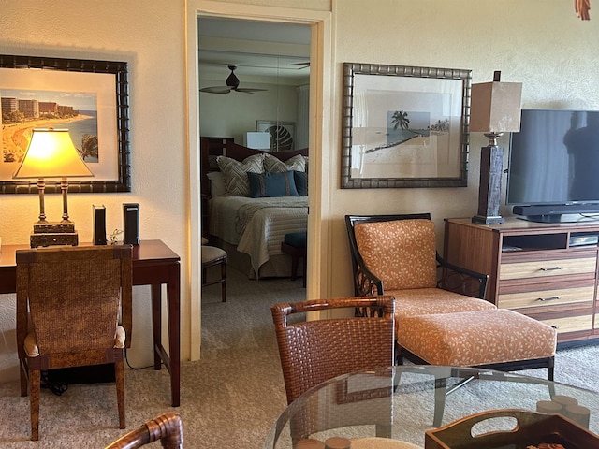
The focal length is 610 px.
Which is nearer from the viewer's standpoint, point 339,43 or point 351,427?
point 351,427

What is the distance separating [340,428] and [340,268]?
7.25ft

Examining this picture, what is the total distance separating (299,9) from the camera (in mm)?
3598

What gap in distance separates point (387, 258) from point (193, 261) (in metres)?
1.15

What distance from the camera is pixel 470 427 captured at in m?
1.60

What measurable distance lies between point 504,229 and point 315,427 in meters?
2.30

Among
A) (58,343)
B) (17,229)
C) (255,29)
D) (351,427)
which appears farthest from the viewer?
(255,29)

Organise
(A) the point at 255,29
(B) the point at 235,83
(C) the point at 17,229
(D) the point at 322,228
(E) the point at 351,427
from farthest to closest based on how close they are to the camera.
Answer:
(B) the point at 235,83 > (A) the point at 255,29 > (D) the point at 322,228 > (C) the point at 17,229 > (E) the point at 351,427

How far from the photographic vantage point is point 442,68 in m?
3.94

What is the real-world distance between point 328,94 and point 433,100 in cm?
74

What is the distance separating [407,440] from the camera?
1782mm

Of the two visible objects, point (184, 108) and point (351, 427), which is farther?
point (184, 108)

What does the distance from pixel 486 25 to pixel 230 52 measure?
11.6ft

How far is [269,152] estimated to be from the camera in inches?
316

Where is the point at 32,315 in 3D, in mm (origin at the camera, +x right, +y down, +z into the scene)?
(-1122, 383, 2553)

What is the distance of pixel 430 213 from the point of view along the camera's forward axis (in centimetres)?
410

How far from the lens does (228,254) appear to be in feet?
21.0

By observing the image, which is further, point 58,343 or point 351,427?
point 58,343

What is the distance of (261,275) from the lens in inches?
223

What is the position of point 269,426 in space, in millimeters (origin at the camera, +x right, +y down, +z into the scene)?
(-142, 941, 2838)

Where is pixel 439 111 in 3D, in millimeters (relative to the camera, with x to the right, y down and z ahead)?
(915, -737, 3977)

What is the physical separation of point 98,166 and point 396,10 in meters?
2.04

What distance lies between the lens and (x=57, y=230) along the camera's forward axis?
306 cm
